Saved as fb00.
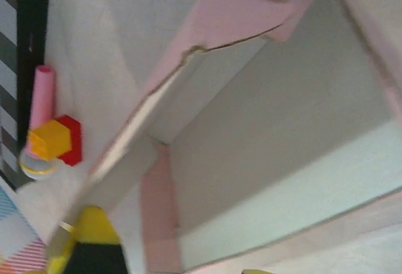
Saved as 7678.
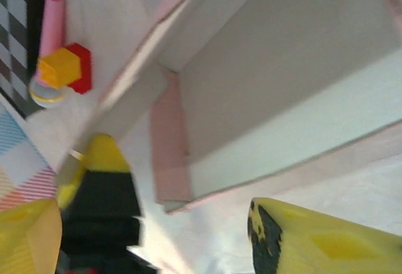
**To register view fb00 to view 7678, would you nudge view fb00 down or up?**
Up

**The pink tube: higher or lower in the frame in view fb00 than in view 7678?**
Lower

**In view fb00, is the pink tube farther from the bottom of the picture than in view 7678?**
No

